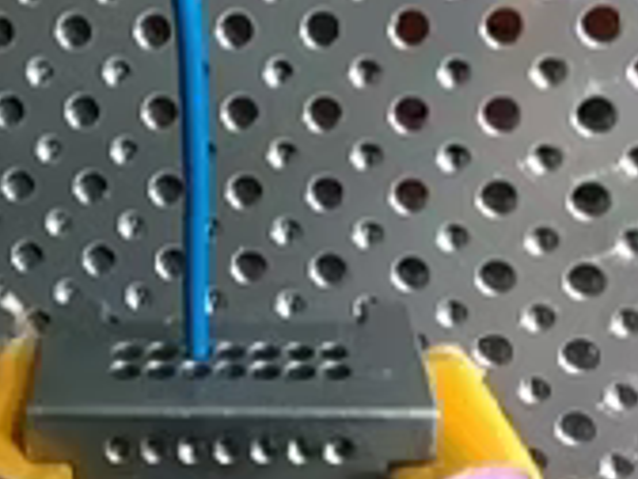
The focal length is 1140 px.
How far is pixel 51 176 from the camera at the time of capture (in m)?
0.287

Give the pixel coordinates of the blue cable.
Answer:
(184, 17)

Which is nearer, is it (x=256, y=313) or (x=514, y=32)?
(x=514, y=32)

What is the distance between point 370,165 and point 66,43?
0.261 ft

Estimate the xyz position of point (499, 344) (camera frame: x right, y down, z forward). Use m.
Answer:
(0.045, 0.026, 0.290)

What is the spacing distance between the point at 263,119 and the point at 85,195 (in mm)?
53

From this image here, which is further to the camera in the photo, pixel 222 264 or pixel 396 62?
pixel 222 264

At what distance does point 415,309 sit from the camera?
0.941ft

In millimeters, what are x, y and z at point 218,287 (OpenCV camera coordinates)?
(-26, 12, 293)

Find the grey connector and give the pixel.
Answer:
(233, 397)

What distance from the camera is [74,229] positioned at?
29.2cm

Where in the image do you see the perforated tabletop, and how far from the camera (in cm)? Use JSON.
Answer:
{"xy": [636, 112], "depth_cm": 26.0}

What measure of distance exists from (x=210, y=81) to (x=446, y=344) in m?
0.087

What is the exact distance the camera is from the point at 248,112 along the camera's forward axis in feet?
0.910

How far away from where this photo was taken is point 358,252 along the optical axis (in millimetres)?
283

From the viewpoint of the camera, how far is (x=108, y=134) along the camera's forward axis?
0.919ft

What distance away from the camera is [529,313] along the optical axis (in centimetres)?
28.5

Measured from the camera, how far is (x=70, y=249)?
0.295 m
